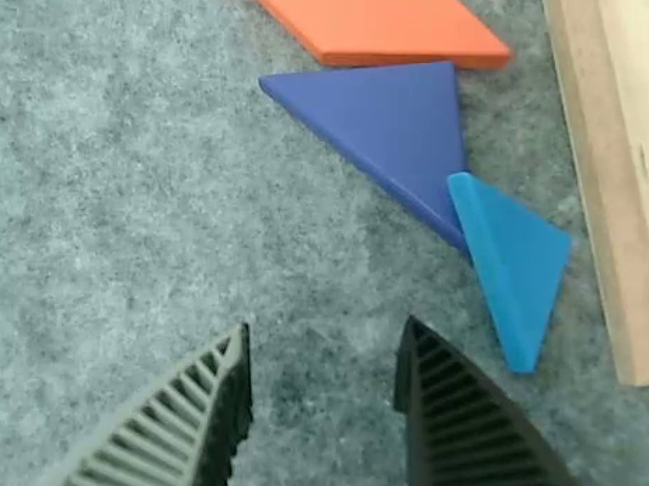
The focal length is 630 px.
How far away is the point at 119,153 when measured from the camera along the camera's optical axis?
15.7 cm

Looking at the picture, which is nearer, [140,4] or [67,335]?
[67,335]

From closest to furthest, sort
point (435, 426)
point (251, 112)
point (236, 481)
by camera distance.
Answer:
point (435, 426)
point (236, 481)
point (251, 112)

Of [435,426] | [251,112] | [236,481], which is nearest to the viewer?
[435,426]

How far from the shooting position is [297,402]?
0.143 metres

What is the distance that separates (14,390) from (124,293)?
1.27 inches

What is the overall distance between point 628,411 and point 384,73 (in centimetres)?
9.7

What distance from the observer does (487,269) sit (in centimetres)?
14.2

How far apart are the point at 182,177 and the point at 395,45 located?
0.202ft

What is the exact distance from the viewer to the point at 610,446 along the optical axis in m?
0.141

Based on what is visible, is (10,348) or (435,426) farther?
(10,348)

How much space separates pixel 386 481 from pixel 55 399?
0.252 feet

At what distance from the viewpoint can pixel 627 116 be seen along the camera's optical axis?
0.523 ft

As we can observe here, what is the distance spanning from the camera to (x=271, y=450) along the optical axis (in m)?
0.140

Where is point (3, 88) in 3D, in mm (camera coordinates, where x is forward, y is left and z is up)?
(161, 81, 39)

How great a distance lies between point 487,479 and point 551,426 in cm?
6.1

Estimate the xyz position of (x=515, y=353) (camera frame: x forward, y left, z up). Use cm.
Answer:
(14.0, -4.2, -2.5)

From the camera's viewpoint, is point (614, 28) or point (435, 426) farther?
point (614, 28)

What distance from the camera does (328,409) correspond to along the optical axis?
14.2cm

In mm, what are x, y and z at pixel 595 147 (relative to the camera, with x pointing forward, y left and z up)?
(152, -64, 22)

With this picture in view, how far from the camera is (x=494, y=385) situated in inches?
4.25

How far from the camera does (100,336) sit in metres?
0.146

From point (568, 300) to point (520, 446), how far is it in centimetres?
6.4
